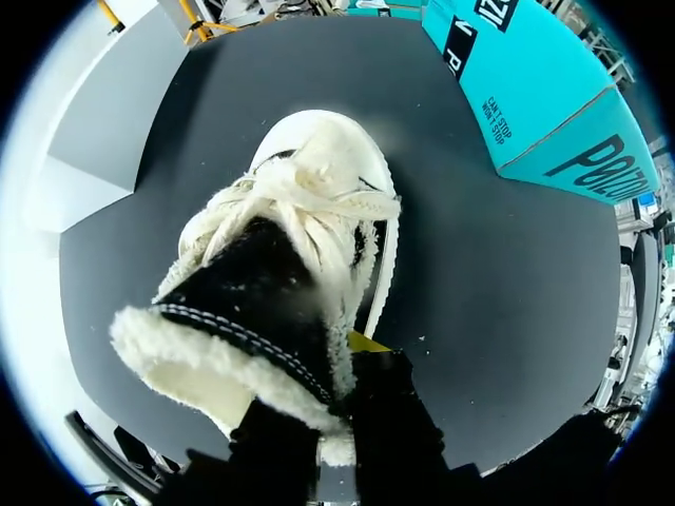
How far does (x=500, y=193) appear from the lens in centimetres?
16.0

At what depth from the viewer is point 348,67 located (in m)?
0.177

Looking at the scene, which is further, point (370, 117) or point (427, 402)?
point (370, 117)

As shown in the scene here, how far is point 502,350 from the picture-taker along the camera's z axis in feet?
0.479

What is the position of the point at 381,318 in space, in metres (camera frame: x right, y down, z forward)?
(0.030, 0.049, 0.154)

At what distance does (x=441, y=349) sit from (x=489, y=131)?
0.201 meters

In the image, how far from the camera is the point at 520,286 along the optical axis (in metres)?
0.151

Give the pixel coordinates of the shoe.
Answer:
(307,211)

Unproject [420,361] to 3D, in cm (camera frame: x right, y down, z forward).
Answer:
(6.3, 8.6, 14.9)

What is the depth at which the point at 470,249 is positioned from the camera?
0.514 feet

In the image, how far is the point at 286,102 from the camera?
6.85 inches

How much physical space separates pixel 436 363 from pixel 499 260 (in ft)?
0.332

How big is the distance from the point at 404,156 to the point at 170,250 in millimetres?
225

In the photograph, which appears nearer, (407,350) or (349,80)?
(407,350)

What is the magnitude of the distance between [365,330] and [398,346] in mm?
31

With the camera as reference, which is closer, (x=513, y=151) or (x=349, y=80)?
(x=513, y=151)

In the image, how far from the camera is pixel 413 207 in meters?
0.161

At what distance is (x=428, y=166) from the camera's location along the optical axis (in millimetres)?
164
